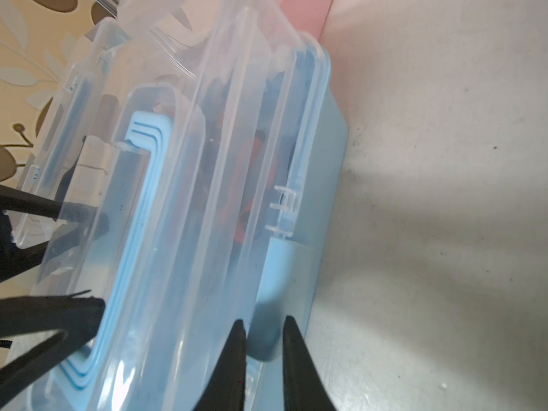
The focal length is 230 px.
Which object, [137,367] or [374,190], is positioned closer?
[137,367]

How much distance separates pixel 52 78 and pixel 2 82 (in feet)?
0.287

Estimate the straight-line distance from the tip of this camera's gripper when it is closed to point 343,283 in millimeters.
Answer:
86

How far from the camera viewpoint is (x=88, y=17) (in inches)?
21.10

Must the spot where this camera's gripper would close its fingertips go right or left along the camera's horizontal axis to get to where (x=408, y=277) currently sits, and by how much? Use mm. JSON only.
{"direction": "right", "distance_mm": 86}

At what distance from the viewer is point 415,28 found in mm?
176

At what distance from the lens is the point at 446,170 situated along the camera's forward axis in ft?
0.480

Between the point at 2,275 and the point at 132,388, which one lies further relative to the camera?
the point at 2,275

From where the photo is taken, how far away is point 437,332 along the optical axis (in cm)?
13.3

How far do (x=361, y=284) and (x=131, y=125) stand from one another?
0.166 meters

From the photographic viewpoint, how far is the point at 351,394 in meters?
0.145

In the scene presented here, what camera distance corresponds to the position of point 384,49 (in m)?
0.185

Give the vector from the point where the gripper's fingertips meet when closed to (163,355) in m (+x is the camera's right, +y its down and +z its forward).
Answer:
(-0.035, 0.004, -0.010)

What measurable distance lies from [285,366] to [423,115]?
0.162 meters

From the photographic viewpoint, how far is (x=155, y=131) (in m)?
0.113

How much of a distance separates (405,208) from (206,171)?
0.416 feet

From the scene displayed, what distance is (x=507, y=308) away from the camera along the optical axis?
0.122m

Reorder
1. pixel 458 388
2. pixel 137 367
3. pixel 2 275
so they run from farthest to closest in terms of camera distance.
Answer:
pixel 2 275, pixel 458 388, pixel 137 367

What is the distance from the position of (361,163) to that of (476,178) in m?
0.062

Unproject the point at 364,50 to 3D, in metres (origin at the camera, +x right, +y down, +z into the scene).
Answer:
(0.072, -0.117, 0.193)

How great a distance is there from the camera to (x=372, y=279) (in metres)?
0.154

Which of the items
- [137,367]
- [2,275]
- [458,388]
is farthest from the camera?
[2,275]

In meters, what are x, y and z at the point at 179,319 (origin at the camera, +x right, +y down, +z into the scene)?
(-0.037, 0.041, 0.087)

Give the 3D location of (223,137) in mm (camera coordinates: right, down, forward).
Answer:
(-20, -25, 90)

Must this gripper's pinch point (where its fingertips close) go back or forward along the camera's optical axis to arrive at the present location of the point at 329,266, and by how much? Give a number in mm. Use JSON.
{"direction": "forward", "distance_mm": 73}

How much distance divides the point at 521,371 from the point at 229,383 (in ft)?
0.448
